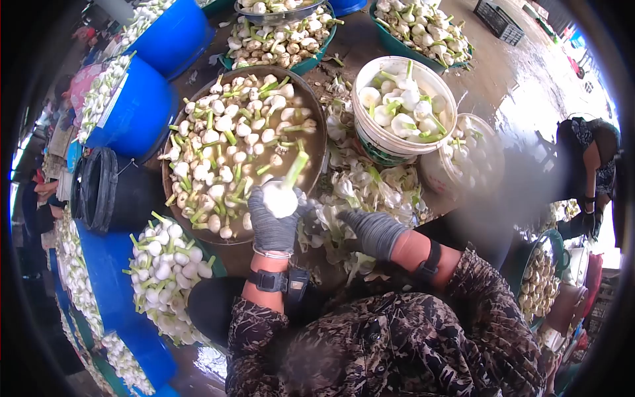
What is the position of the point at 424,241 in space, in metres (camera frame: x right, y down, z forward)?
(0.178, 0.067, 0.306)

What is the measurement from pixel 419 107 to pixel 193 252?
801 mm

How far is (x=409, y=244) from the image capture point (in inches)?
11.97

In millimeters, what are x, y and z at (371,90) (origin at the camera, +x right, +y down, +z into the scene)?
(151, -323, 508)

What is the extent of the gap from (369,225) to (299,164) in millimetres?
160

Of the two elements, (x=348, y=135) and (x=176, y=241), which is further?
(x=348, y=135)

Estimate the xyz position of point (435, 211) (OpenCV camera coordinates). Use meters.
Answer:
(0.448, 0.034, 0.693)

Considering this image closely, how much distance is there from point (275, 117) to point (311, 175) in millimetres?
233

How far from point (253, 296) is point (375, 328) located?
20.0 cm

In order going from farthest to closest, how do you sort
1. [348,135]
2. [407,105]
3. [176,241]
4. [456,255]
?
1. [348,135]
2. [176,241]
3. [407,105]
4. [456,255]

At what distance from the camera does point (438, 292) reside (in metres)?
0.28

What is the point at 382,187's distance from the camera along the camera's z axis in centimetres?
60.1

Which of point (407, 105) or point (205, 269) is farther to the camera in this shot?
point (205, 269)

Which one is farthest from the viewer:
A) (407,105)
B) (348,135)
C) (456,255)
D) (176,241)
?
(348,135)

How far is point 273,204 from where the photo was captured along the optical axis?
329mm

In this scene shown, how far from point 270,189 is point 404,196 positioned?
50.0cm

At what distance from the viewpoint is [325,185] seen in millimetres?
703

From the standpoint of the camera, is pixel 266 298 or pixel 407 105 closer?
pixel 266 298

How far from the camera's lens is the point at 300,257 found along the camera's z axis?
0.73 meters

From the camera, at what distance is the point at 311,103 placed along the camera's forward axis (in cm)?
57.9

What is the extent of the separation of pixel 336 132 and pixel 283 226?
47.9cm

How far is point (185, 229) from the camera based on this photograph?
600 mm

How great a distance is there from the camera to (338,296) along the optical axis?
0.39m
